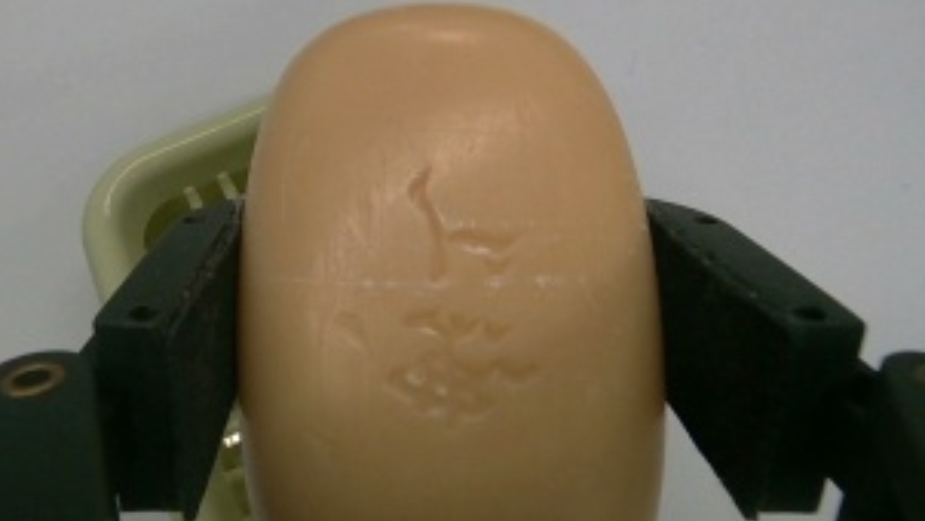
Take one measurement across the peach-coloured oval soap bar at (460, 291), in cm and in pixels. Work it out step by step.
True size ≈ 5.1 cm
Edges: (243, 291), (653, 291)
Apparent size = 653 − 243 = 410 px
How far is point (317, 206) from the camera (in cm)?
7.9
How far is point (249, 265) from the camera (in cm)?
8.3
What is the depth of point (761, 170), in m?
0.185
